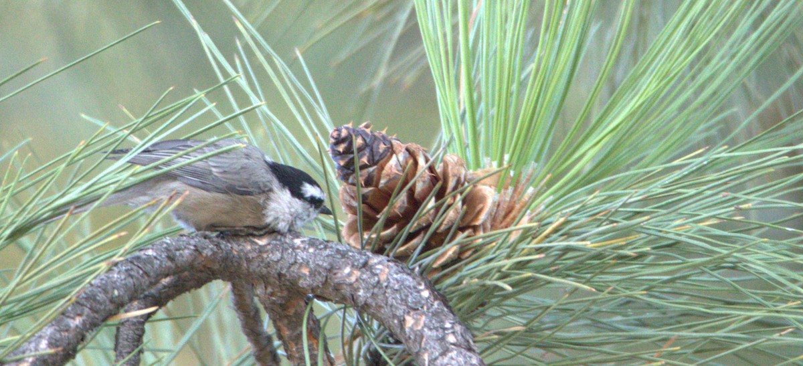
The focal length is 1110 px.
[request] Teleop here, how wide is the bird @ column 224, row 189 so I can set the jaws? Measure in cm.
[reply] Close to 4.6cm.
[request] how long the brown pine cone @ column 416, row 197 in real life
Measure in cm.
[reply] Somewhere around 7.4cm.
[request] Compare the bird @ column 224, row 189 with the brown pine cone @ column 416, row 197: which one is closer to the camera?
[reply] The closer one is the brown pine cone.
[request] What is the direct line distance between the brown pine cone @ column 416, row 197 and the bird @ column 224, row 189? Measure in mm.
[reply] Best guess: 166mm.
